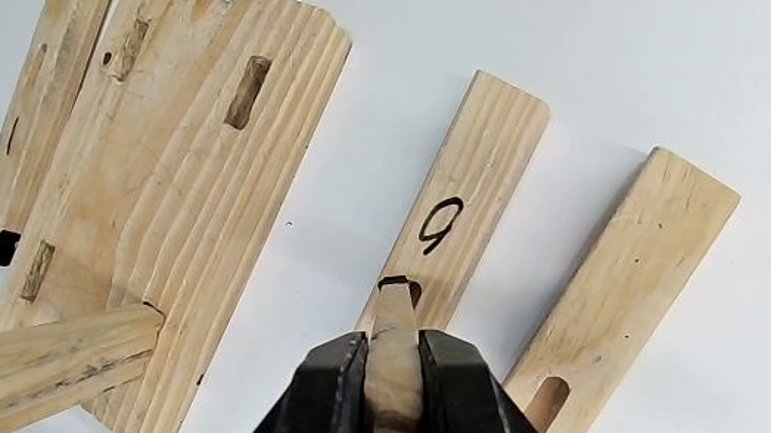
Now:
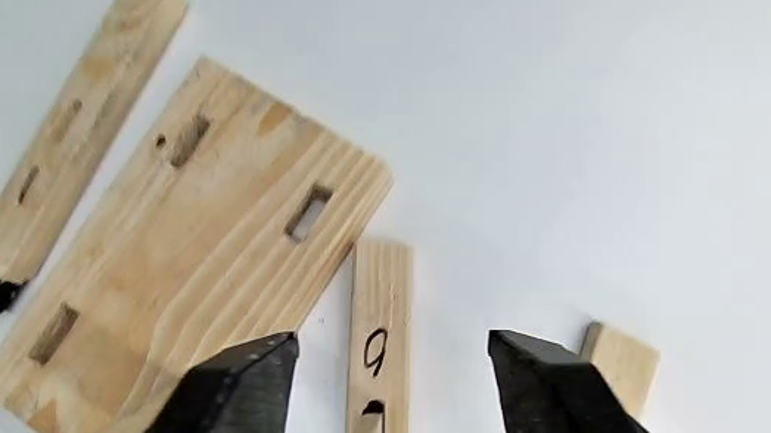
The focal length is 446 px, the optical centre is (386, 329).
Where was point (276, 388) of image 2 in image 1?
on the gripper
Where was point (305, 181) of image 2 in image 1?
[242, 57]
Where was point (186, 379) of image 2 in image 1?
on the gripper
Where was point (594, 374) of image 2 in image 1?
on the gripper
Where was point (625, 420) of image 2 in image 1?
on the gripper
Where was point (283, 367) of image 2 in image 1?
on the gripper
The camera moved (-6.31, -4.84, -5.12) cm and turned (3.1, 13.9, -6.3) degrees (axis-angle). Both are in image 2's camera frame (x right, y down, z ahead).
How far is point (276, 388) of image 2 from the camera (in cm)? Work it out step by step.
In image 1: it moves with the camera, so can't triangulate
Depth by eye ≈ 8.6 cm
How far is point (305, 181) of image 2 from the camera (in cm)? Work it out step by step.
In image 1: (242, 57)
Lens distortion: small
Corrected for the turn = (242, 57) rotated by (-3.1, -13.9, 6.3) degrees = (151, 41)
Parallax in x = 151 − 305 = -154 px
Pixels from centre = 151 − 386 = -235 px
Depth = (focal length × move right − pixels from centre × move ahead) ÷ parallax = (446 × (-6.31) − (-235) × (-5.12)) ÷ (-154) = (-2814.26 − 1203.2) ÷ (-154) = -4017.46 ÷ (-154) = 26.1 cm
